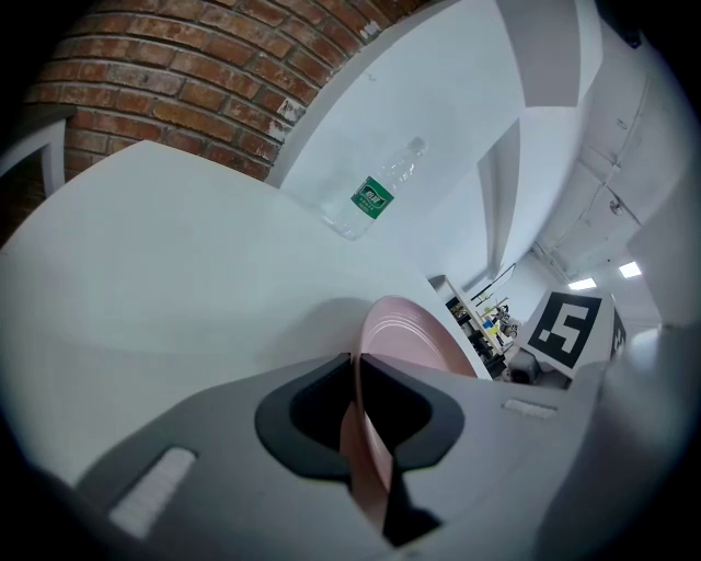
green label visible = yes
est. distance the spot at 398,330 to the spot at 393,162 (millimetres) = 278
